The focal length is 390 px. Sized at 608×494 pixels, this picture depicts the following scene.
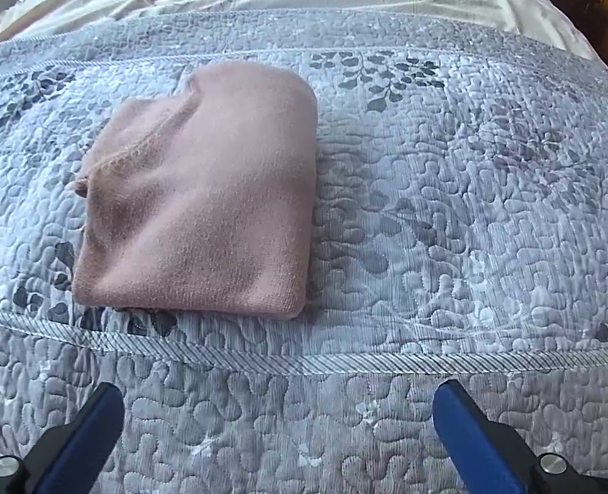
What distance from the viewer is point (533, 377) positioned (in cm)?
27.7

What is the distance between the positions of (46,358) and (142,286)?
0.13 metres

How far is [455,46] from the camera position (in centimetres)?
55.4

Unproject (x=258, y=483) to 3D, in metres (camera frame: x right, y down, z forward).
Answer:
(-0.034, 0.184, 0.259)

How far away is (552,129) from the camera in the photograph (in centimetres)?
44.7

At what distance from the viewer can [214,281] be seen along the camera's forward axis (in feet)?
1.00

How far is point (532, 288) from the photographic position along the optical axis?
1.048 ft

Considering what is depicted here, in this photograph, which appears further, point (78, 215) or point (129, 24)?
point (129, 24)

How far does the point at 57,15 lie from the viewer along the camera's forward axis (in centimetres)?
71.0

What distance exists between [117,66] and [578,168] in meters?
0.73

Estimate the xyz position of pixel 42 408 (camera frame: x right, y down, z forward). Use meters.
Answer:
(-0.239, 0.146, 0.271)

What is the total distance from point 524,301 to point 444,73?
365 millimetres

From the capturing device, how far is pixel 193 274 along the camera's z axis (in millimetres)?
303

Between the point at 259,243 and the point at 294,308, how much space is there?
5.9 centimetres

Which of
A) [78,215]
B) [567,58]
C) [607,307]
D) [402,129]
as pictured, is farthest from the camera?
[567,58]

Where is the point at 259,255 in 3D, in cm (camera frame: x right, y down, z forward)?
(-3.5, 0.7, 30.6)

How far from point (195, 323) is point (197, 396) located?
65 millimetres

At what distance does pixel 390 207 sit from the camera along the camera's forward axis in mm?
371

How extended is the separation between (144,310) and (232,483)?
17.2cm

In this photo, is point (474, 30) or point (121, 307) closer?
point (121, 307)

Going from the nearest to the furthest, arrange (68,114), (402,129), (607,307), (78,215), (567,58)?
(607,307) < (78,215) < (402,129) < (68,114) < (567,58)

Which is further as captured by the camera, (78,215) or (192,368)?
(78,215)

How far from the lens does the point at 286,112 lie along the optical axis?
1.146 feet
